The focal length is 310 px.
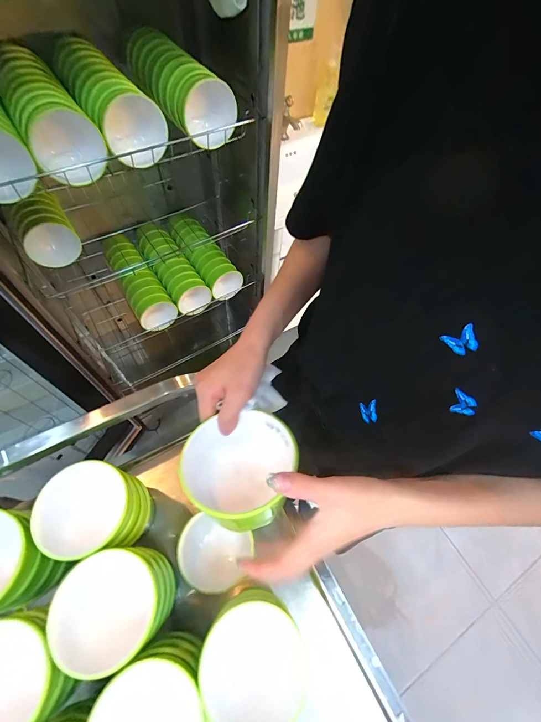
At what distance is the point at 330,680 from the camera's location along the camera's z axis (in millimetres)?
455

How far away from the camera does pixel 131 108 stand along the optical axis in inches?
21.01

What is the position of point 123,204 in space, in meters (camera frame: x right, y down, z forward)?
(-0.451, -0.480, 0.954)

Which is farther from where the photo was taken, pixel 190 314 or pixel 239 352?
pixel 190 314

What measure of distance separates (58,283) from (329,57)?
1167 mm

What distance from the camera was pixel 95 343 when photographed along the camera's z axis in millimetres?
1192

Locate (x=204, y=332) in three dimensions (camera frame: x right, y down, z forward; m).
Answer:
(-0.343, -0.148, 1.618)

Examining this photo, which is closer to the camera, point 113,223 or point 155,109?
point 155,109

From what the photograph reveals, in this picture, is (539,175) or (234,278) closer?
(539,175)

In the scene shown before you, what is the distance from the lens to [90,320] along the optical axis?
1.189 meters

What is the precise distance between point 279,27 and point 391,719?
1026 mm

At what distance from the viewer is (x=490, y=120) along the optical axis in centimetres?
31.0

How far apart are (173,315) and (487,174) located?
78.5cm

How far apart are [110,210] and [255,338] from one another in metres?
0.894

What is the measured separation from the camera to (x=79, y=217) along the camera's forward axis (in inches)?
35.91

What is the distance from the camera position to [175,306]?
2.971 feet

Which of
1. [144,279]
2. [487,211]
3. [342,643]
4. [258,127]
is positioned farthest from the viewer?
[144,279]

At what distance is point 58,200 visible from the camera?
2.655ft

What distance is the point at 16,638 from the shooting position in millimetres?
360

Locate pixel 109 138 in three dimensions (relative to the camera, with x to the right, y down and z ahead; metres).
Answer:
(-0.293, -0.405, 0.568)

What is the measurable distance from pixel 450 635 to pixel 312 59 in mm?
1966

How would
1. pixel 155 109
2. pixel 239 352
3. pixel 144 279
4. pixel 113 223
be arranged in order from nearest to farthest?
1. pixel 239 352
2. pixel 155 109
3. pixel 144 279
4. pixel 113 223

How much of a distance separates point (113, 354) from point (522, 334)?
4.530 ft
